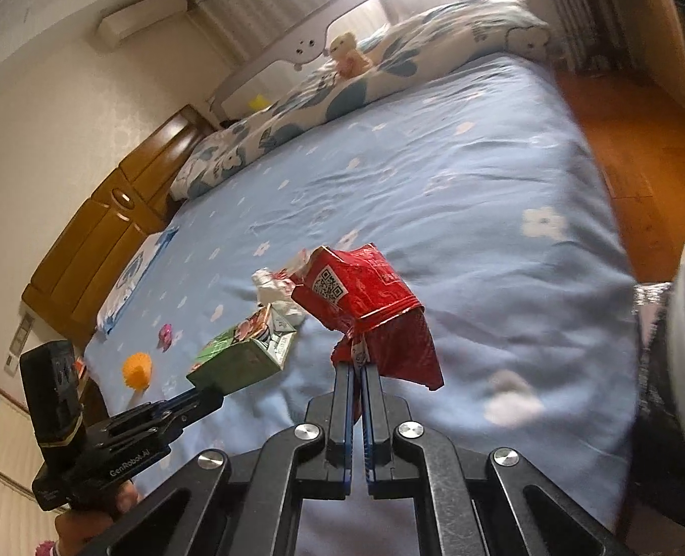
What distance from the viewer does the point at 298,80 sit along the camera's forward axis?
1509 mm

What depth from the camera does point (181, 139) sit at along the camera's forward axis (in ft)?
5.849

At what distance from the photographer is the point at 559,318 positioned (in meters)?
0.171

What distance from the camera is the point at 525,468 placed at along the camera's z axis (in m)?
0.058

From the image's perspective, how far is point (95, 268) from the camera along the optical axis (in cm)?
137.1

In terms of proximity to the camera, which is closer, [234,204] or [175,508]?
[175,508]

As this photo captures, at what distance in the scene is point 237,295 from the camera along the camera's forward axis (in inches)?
20.02

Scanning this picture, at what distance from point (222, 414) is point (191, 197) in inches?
63.07

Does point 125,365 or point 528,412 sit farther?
point 125,365

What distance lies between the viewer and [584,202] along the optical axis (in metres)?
0.231

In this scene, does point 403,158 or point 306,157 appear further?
point 306,157

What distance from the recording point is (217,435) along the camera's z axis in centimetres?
27.8

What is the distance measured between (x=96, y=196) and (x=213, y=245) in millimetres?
1297

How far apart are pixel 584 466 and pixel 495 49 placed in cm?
85.5

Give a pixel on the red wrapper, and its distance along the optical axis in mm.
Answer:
[372, 316], 125 mm

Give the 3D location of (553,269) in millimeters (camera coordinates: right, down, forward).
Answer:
(152, -8, 191)

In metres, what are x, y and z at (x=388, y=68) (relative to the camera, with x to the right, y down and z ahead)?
(0.127, -0.615, 0.767)

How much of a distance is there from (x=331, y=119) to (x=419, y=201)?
76.0 centimetres
